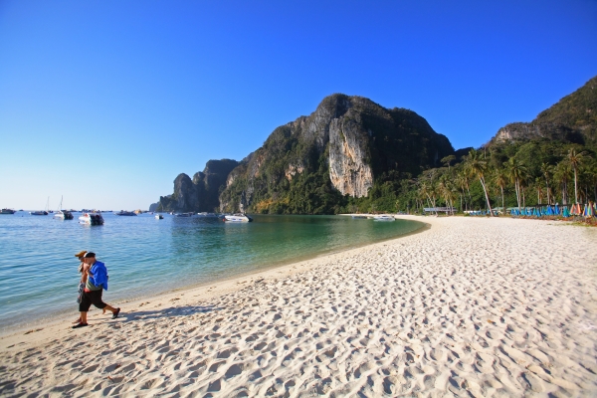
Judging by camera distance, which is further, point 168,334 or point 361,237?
point 361,237

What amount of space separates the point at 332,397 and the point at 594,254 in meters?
13.8

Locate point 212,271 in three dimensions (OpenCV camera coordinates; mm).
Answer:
(-4403, 3690, 14508)

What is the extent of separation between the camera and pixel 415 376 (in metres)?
3.70

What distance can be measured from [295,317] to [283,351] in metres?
1.55

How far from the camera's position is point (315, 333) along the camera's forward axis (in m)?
5.15

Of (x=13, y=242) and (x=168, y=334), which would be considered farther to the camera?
(x=13, y=242)

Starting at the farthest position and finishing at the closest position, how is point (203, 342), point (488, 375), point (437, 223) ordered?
point (437, 223) > point (203, 342) > point (488, 375)

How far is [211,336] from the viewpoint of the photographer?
5312mm

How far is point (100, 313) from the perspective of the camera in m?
7.63

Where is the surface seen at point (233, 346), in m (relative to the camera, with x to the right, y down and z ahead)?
(-1.09, 2.48, 4.76)

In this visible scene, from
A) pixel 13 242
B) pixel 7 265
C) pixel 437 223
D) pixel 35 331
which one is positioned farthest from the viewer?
pixel 437 223

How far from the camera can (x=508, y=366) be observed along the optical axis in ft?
12.5

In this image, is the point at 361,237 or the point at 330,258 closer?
the point at 330,258

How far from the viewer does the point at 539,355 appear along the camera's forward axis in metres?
4.04

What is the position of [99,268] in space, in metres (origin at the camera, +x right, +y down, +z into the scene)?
(-4.64, 1.61, 6.59)

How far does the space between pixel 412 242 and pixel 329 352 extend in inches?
701

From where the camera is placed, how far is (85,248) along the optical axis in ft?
77.3

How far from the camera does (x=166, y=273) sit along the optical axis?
14070 mm

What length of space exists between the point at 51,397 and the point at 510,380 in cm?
587

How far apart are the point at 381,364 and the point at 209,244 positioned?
24.9 m

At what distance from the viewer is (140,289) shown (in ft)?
36.4

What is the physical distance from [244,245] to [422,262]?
16764mm
